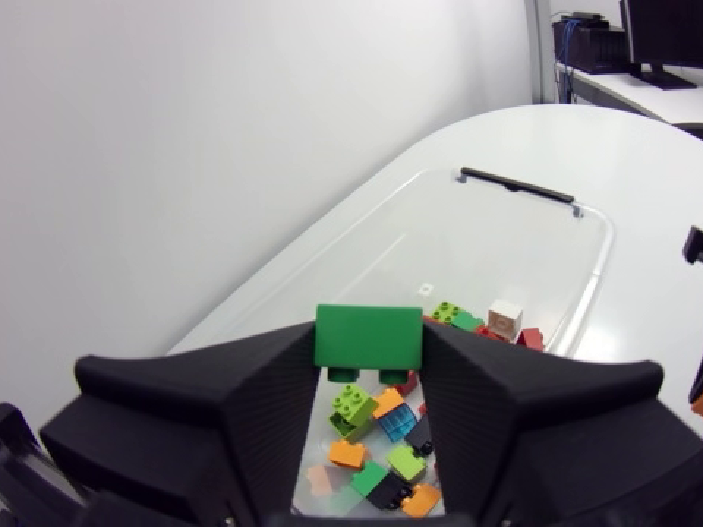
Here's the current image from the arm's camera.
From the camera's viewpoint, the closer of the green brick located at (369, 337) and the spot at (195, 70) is the green brick located at (369, 337).
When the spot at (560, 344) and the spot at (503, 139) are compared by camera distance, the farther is the spot at (503, 139).
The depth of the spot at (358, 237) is 10.6 inches.
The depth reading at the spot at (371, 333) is 3.7 inches.
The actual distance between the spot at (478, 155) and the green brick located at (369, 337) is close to 25.6 inches.
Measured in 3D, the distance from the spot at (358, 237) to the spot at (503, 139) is 22.7 inches.
